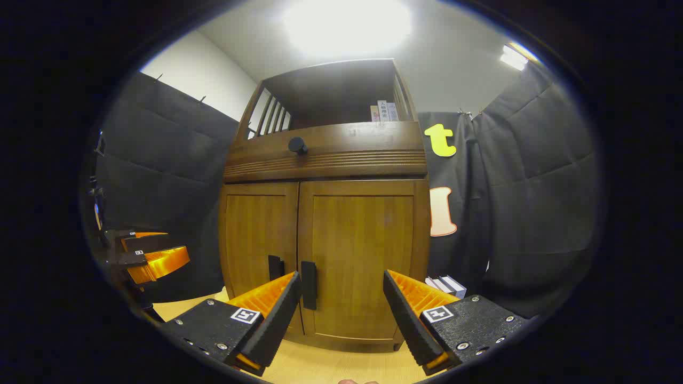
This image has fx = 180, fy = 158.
Question: how far away is point (316,320) from the camera in this shot
Reply in plain English.
Answer: The depth at point (316,320) is 31.8 centimetres.

Question: Guess how far point (352,66) is from the lens. Reply in plain English.
Answer: As far as I can tell, point (352,66) is 53.8 centimetres from the camera.

Question: So how far is point (316,320) from point (410,196)? Reply in plain English.
Answer: The real-world distance between point (316,320) and point (410,196) is approximately 40.6 centimetres.

Question: What's the straight distance from point (335,256) over to point (220,103)? Reply in plain English.
Answer: The direct distance between point (335,256) and point (220,103) works out to 189.4 centimetres.

Question: Need to know if point (220,103) is further from the camera than point (410,196). (yes/no)
Answer: yes

Question: Range to point (335,256)? Reply in plain English.
Answer: In this image, the depth of point (335,256) is roughly 33.0 centimetres.

Question: Could you estimate how far point (392,208) is from the camera? Reply in plain English.
Answer: Point (392,208) has a depth from the camera of 31.9 centimetres.

